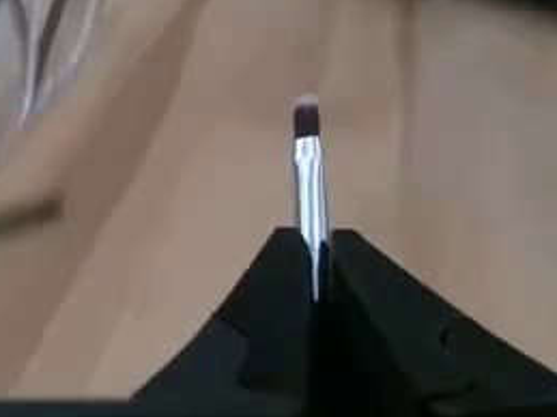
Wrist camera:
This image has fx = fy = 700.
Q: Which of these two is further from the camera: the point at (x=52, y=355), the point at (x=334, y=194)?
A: The point at (x=334, y=194).
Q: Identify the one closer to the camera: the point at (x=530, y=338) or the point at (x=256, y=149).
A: The point at (x=530, y=338).
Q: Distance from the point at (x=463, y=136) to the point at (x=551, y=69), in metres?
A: 0.142m.
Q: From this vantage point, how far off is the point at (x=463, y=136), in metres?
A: 0.371m.
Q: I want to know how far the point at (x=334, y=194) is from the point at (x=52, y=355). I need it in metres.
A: 0.141m.
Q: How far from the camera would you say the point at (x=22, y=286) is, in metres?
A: 0.226m.
